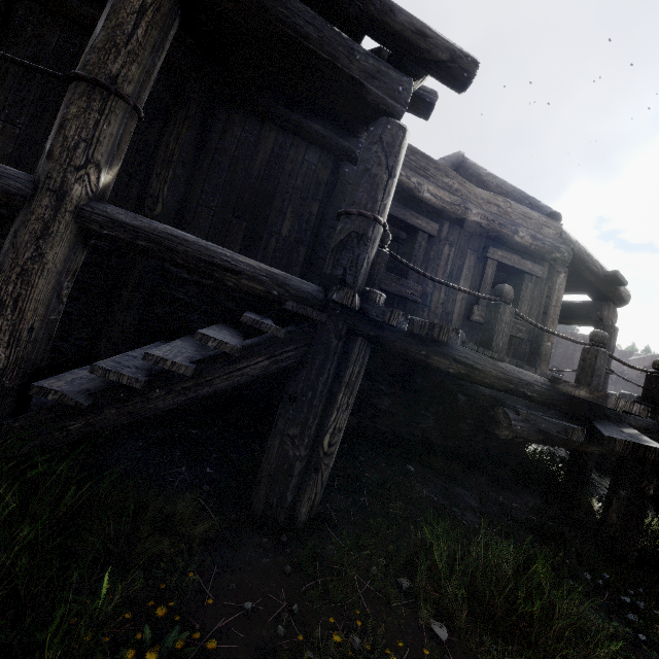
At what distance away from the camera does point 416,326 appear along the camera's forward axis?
293 centimetres

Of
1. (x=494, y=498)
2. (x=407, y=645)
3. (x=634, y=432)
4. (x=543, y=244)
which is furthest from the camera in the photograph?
(x=543, y=244)

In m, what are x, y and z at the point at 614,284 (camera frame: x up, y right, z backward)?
(0.96, 6.07, -7.03)

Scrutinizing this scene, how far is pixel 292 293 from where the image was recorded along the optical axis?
2.86 m

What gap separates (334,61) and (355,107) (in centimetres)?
41

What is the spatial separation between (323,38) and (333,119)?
2460mm

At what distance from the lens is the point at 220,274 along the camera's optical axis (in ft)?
8.93

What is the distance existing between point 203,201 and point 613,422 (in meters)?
6.01

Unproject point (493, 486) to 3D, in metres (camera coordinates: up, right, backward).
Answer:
(-2.63, 2.75, -5.52)

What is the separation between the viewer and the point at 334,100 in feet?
10.4

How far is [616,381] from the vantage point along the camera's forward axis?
111ft

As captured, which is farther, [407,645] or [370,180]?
[370,180]

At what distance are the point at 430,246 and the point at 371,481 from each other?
402 cm

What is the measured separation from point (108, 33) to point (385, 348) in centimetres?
327

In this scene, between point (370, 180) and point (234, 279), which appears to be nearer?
point (234, 279)

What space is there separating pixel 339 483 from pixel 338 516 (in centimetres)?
50

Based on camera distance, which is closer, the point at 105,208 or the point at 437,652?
the point at 437,652

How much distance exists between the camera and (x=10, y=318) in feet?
7.57

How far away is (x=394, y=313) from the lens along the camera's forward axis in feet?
8.97

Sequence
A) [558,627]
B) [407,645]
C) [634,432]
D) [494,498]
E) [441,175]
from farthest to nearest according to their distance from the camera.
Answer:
[441,175]
[494,498]
[634,432]
[558,627]
[407,645]

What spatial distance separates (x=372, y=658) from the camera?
6.24ft

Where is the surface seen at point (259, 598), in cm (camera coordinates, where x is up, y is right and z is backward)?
(-177, -46, -216)

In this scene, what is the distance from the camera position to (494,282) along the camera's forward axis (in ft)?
25.1
